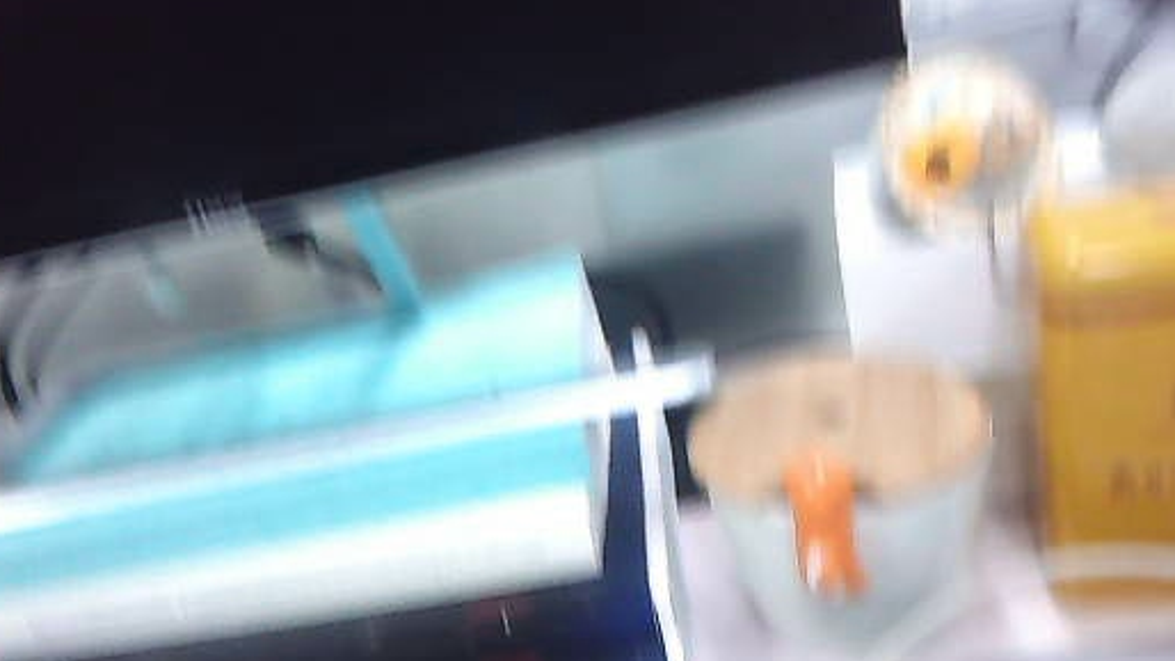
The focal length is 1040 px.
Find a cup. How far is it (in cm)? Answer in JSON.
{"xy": [837, 497], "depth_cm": 32.8}
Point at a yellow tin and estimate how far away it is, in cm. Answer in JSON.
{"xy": [1160, 371], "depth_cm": 33.2}
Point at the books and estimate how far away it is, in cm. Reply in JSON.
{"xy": [280, 518], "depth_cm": 39.4}
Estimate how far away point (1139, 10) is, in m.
0.511
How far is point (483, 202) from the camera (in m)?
0.578
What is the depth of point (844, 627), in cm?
37.1
